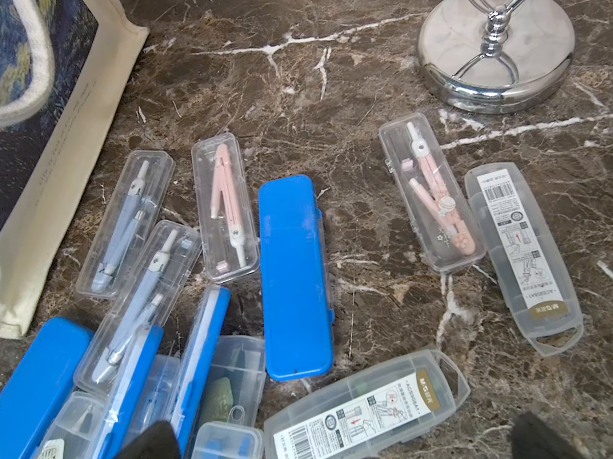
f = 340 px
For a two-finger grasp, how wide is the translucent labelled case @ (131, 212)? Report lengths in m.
0.048
